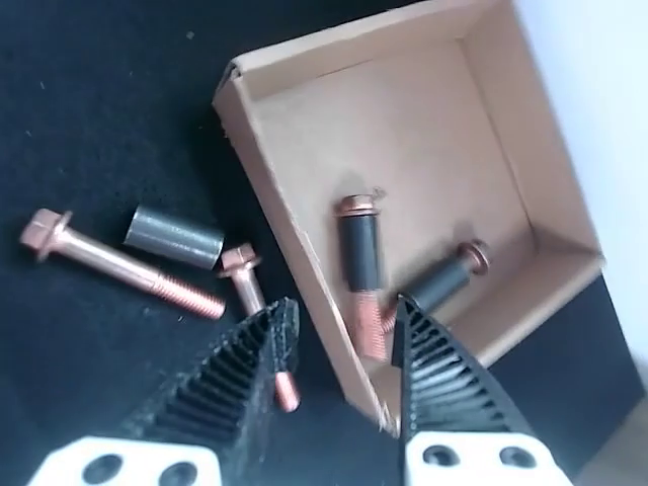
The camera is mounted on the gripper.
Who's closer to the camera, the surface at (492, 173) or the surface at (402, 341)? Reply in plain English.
The surface at (402, 341), I think.
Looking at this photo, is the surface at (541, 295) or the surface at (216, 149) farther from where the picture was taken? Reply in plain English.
The surface at (541, 295) sits farther back.
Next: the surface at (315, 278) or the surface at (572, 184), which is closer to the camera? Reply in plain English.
The surface at (315, 278).
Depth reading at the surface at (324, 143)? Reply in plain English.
Looks like 212 millimeters.
